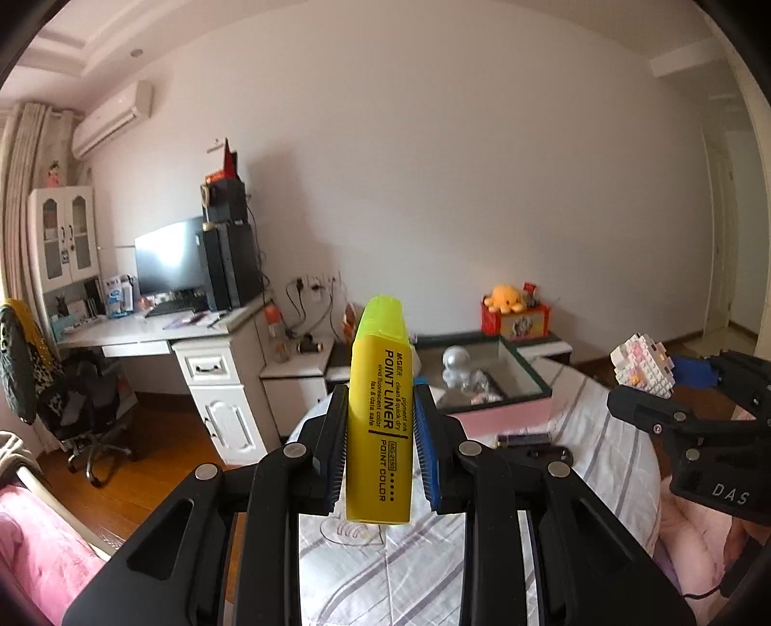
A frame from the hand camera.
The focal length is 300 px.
Give me the width of the yellow highlighter at pixel 378,446, please.
Answer: Approximately 2.4 cm
